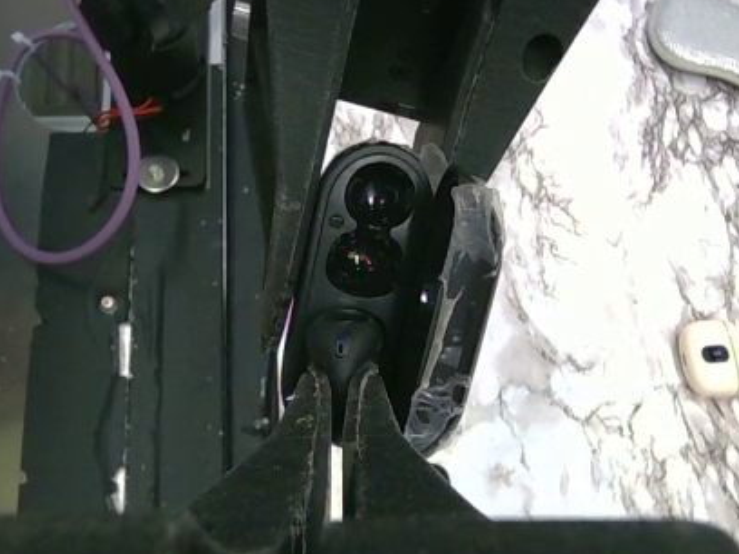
### How far away from the viewer does the spot at (x=274, y=439) sit? Answer in a sentence.
From the lens, the spot at (x=274, y=439) is about 10.4 centimetres away.

### Distance from camera: which is greater, the spot at (x=57, y=154) or the spot at (x=104, y=507)? Answer in a sentence.
Comparing the spot at (x=104, y=507) and the spot at (x=57, y=154), the more distant object is the spot at (x=57, y=154).

### How far back from the lens is the spot at (x=718, y=239)? Answer in a sentence.
Relative to the camera, the spot at (x=718, y=239) sits at a depth of 53.6 centimetres.

